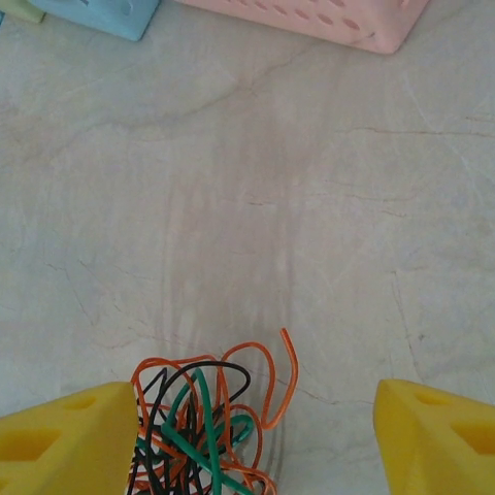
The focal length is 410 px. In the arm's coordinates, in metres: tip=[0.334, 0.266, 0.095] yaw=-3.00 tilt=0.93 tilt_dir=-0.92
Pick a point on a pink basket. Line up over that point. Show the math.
Pink basket: at (368, 25)
Going straight down, the gripper lands at: (368, 391)
Offset right in the picture ~ 0.024 m
Offset up in the picture ~ 0.142 m
Picture right, in the arm's axes = (cos(yaw), sin(yaw)) = (cos(-3.00), sin(-3.00)) = (-0.990, -0.141)
Picture up, in the arm's axes = (-sin(yaw), cos(yaw)) = (0.141, -0.990)
Move = offset right * picture right + offset up * picture up = 0.024 * (-0.990, -0.141) + 0.142 * (0.141, -0.990) = (-0.004, -0.144) m
Goal = tip + move = (0.334, 0.266) + (-0.004, -0.144) = (0.330, 0.122) m
Distance to move = sqrt((-0.004)**2 + (-0.144)**2) = 0.144 m
Already lined up (within 0.02 m)? 0.144 >= 0.02, so no
